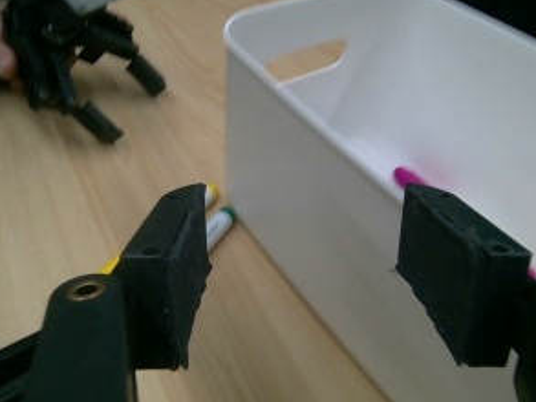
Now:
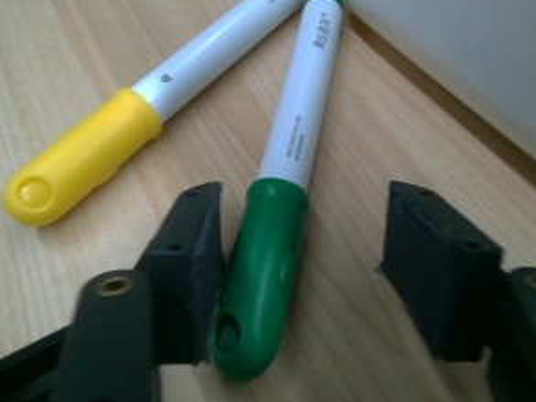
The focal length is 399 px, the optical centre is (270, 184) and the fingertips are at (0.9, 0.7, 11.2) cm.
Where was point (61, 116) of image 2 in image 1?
[88, 259]
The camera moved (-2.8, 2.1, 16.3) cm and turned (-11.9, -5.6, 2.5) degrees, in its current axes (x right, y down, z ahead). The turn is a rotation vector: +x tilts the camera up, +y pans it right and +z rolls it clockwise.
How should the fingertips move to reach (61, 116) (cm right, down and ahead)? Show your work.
Match in image 1: (88, 259)
Lens distortion: small
Corrected for the turn = (88, 259) rotated by (11.9, 5.6, -2.5) degrees = (138, 181)
Disparity in x = 138 − 61 = 77 px
Pixels from centre = 138 − 270 = -132 px
Depth = (focal length × move right − pixels from centre × move ahead) ÷ disparity = (399 × (-2.8) − (-132) × 16.3) ÷ 77 = (-1117.2 − (-2151.6)) ÷ 77 = 1034.4 ÷ 77 = 13.4 cm
Right of the camera = (x − centre x) × depth ÷ focal length = (61 − 270) × 13.4 ÷ 399 = -7.0 cm
Down from the camera = (y − centre y) × depth ÷ focal length = (116 − 184) × 13.4 ÷ 399 = -2.3 cm
From the fingertips = (right, down, depth) − fingertips = (-7.0, -2.3, 13.4) − (0.9, 0.7, 11.2) = (-7.9, -3.0, 2.2) cm
Between the fingers? no
